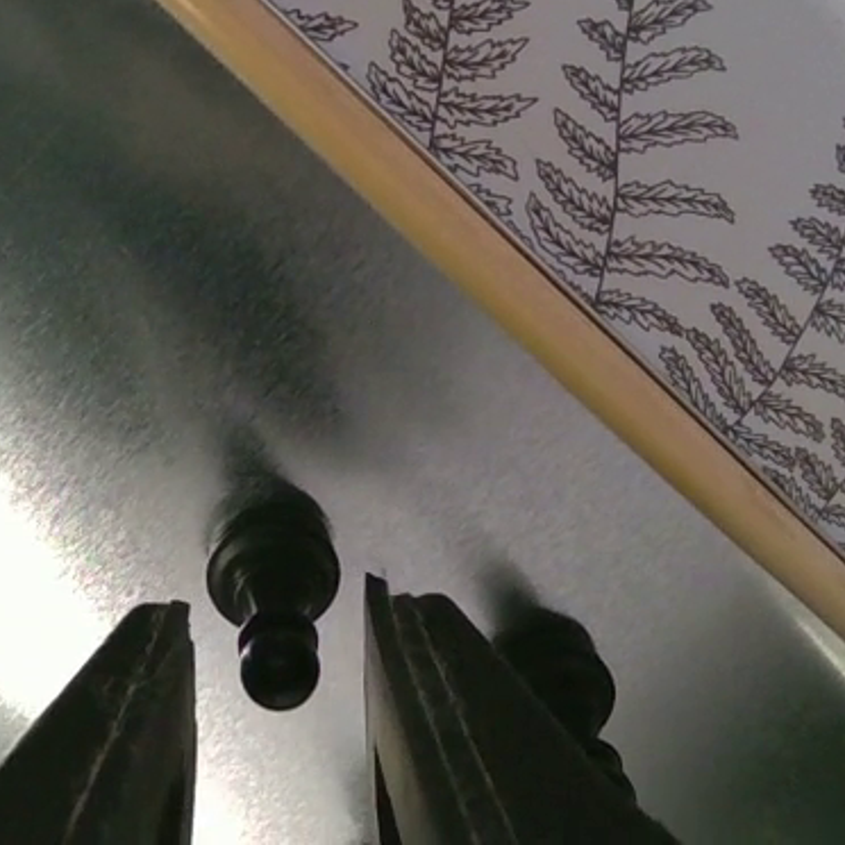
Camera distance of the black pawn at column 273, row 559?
11.1 cm
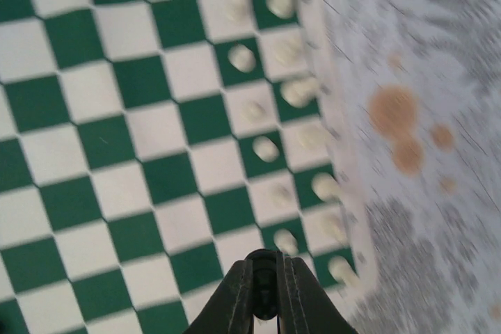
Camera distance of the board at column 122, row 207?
22.4 cm
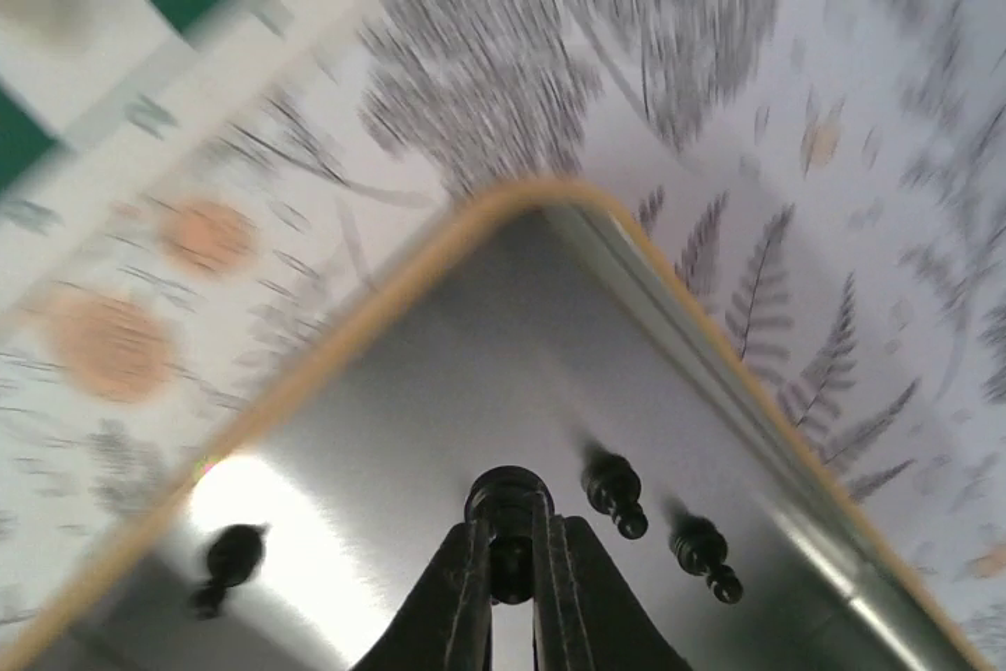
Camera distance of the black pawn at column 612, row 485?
16.8 cm
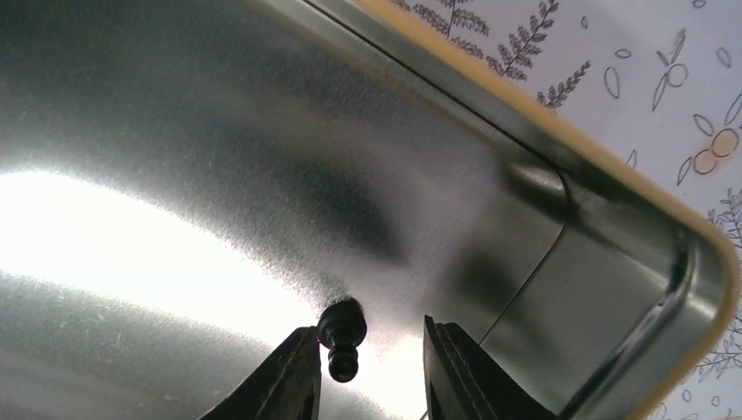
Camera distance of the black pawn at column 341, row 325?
11.5 cm
